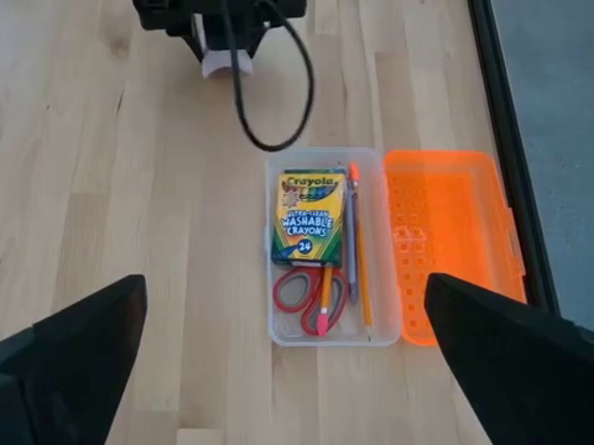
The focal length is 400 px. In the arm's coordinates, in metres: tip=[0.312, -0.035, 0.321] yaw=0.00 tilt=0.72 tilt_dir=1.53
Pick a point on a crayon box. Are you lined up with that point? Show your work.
Crayon box: at (309, 216)
Going straight down, the gripper lands at: (243, 350)
Gap right in the image ≈ 0.067 m
Gap up in the image ≈ 0.132 m
Image right, in the arm's axes = (cos(yaw), sin(yaw)) = (cos(0.00), sin(0.00)) = (1.000, 0.000)
Image up, in the arm's axes = (-sin(yaw), cos(yaw)) = (0.000, 1.000)
Move = gap right × image right + gap up × image up = 0.067 × (1.000, 0.000) + 0.132 × (0.000, 1.000) = (0.067, 0.132) m
New position = tip + move = (0.312, -0.035) + (0.067, 0.132) = (0.379, 0.097) m
Distance to move = √(0.067² + 0.132²) = 0.148 m
Lined up (within 0.02 m)? 0.148 ≥ 0.02, so no
